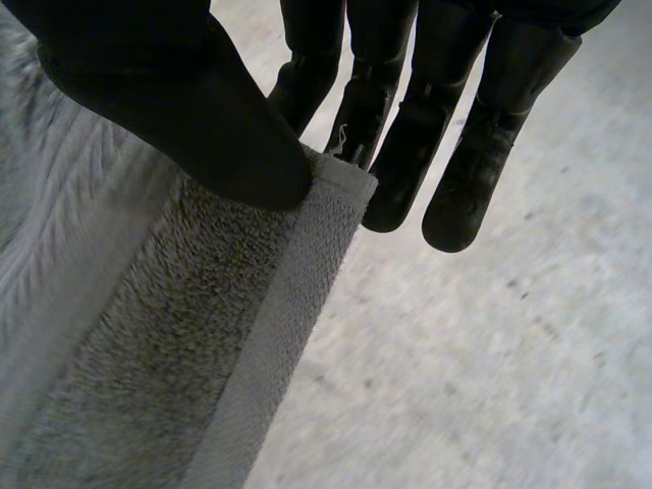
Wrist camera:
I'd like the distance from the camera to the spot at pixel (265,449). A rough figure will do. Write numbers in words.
Forty-eight centimetres
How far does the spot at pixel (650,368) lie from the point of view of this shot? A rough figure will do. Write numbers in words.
Fifty-three centimetres
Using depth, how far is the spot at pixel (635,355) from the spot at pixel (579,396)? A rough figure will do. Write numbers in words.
Eleven centimetres
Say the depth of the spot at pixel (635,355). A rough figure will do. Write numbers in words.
Fifty-four centimetres
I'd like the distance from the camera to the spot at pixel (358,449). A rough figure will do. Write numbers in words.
Forty-eight centimetres
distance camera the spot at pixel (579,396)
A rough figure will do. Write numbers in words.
Fifty-two centimetres
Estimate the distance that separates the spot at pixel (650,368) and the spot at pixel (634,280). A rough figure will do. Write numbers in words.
Thirteen centimetres
